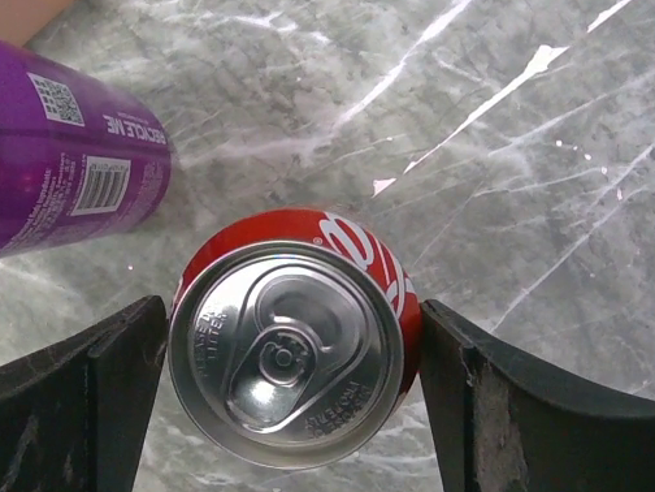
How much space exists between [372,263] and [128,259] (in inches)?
6.10

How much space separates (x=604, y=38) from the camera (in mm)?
211

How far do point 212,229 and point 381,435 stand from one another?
0.122m

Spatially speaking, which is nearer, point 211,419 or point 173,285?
point 211,419

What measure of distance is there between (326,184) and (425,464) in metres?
0.136

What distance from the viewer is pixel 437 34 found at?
8.47 inches

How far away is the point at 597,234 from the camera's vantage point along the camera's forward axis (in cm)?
22.1

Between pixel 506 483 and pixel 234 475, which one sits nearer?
pixel 506 483

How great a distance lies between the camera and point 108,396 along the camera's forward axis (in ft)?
0.330

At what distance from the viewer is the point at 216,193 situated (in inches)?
8.99

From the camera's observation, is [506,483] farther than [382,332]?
No

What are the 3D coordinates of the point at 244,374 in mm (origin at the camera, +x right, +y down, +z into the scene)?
(-19, 29, 117)

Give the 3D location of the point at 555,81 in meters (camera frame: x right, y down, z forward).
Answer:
(0.095, -0.068, 0.215)

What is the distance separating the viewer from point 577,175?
0.717 ft

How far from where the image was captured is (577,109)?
0.707 feet

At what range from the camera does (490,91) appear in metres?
0.217

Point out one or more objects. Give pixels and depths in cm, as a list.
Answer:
- red beverage can [289, 353]: 11.5 cm
- purple can [1, 145]: 11.9 cm

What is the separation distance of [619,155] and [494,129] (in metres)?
0.053
